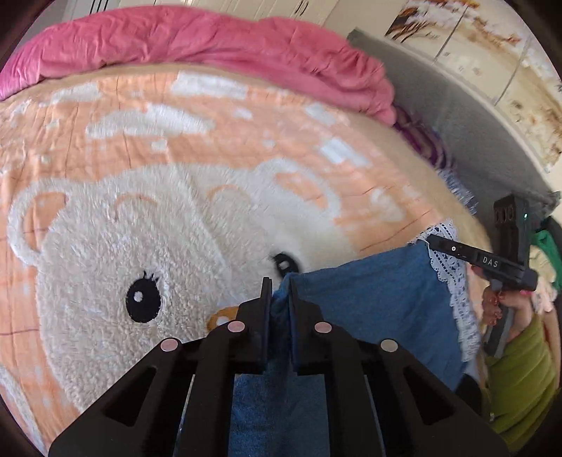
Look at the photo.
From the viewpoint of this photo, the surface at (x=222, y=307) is 14 centimetres away.
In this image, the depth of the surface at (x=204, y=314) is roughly 13 centimetres.
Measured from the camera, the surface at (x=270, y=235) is 19 centimetres away.
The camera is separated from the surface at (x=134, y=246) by 13 centimetres.
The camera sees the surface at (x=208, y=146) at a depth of 23 centimetres.
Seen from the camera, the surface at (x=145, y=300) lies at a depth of 12 centimetres.
